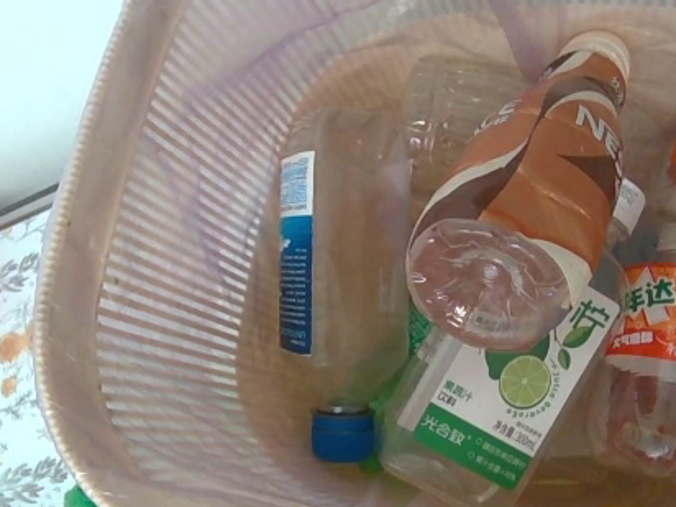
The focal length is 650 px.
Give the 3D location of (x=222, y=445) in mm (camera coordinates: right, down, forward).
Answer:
(-44, 72, 240)

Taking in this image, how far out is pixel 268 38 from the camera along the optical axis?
28.2 cm

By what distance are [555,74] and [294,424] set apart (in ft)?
0.618

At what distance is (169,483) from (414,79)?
8.90 inches

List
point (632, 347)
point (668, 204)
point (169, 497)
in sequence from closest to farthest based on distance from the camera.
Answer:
point (169, 497), point (632, 347), point (668, 204)

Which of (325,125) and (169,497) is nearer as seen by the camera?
(169,497)

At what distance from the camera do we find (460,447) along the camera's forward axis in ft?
0.882

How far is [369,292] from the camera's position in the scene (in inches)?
11.60

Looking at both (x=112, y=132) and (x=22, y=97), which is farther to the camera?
(x=22, y=97)

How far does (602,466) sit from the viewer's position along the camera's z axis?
12.09 inches

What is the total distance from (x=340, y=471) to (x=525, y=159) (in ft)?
0.534

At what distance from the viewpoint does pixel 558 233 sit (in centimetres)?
21.0

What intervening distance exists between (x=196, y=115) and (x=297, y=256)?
2.84 inches

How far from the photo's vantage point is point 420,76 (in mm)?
330

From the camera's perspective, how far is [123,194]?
0.233 metres

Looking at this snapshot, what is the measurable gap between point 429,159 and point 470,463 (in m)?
0.144

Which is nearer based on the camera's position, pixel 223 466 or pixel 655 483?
pixel 223 466

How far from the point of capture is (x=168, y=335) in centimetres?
24.6

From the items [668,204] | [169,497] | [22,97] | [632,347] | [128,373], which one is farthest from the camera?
[22,97]

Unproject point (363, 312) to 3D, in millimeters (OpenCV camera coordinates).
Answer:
(12, 27, 293)

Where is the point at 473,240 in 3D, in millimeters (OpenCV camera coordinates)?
(45, -4, 212)

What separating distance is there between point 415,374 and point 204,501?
0.406 ft

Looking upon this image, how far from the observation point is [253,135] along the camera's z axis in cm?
29.3
